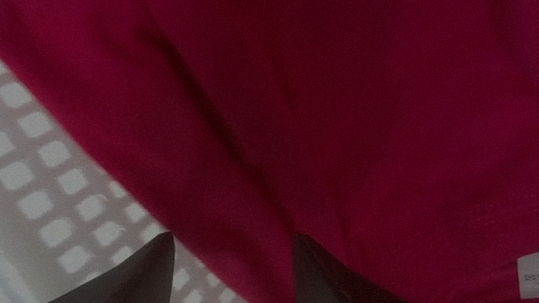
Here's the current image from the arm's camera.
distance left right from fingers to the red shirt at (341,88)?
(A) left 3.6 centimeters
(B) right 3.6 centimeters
(B)
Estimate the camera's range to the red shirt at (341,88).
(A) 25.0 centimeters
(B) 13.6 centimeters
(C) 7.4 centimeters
(B)
